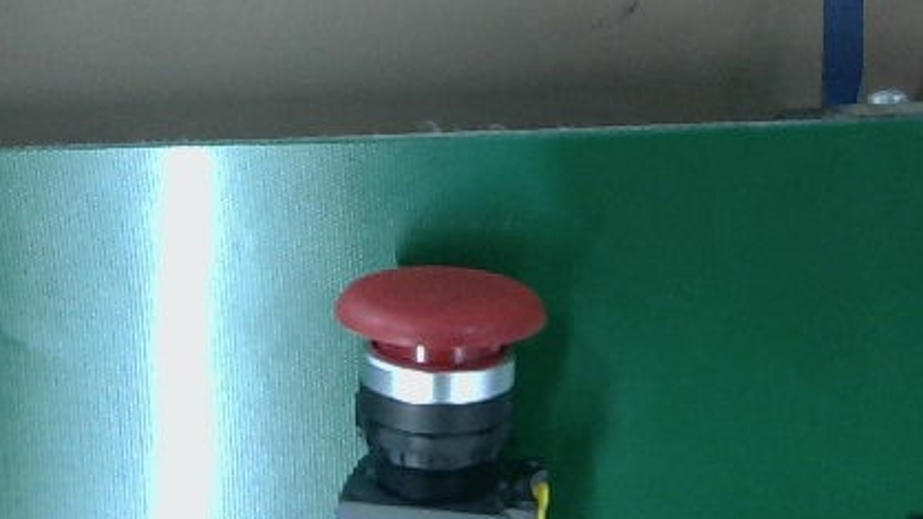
- Next: overall length of the red button. Measure in inches.
- 1.6 inches
